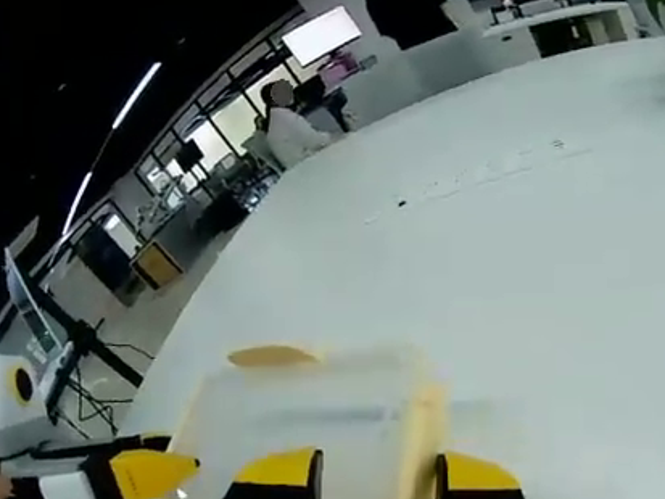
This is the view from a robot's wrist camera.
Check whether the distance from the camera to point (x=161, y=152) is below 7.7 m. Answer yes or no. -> Yes
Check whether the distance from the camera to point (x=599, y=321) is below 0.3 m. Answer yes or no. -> Yes
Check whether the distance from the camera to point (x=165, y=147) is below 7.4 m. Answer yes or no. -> Yes
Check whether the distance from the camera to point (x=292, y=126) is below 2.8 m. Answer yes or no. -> Yes
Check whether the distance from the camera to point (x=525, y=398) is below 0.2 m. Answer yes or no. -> Yes
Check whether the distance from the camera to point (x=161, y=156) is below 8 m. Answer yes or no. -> Yes
